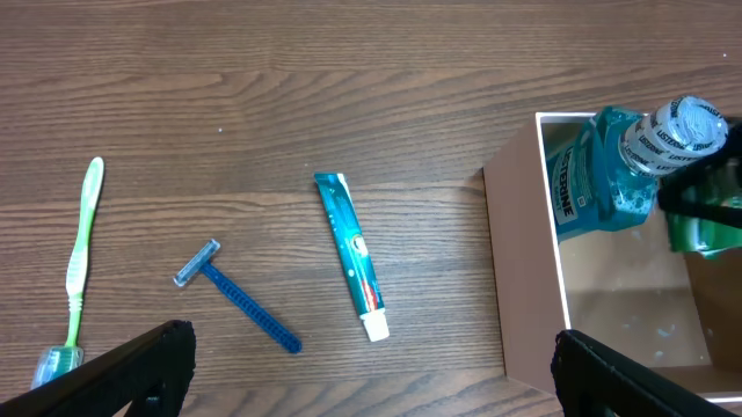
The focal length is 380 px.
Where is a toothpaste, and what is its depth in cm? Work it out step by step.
Position in the image: (353, 257)
Edge pixels: (327, 173), (381, 339)
Size in the image = √((381 - 327)² + (339 - 173)²) = 175 px
Physical size ≈ 14.4 cm
Depth = focal length × physical size / size in the image = 380 × 14.4 / 175 = 31.3 cm
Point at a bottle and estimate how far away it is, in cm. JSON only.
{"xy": [597, 185], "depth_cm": 22.3}
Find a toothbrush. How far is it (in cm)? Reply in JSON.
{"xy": [79, 261], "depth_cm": 30.1}
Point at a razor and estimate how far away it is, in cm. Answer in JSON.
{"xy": [248, 305], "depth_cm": 29.9}
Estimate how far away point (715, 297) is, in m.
0.318
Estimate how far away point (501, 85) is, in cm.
38.0
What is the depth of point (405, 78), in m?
0.374
